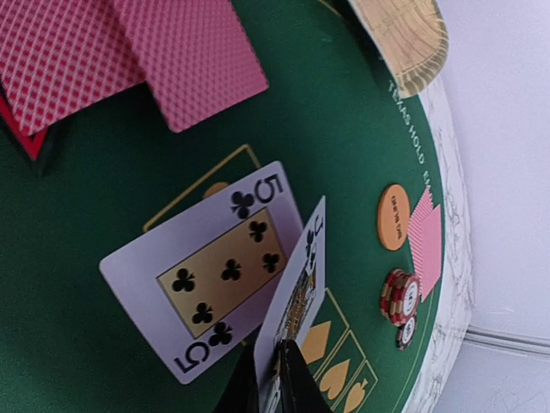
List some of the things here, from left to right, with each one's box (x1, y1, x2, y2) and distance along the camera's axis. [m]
red patterned playing card: [0, 0, 144, 136]; 0.065 m
red patterned playing card: [113, 0, 268, 132]; 0.095 m
red poker chip: [389, 274, 420, 326]; 0.197 m
red patterned playing card: [407, 188, 433, 283]; 0.252 m
red patterned playing card: [420, 205, 443, 302]; 0.270 m

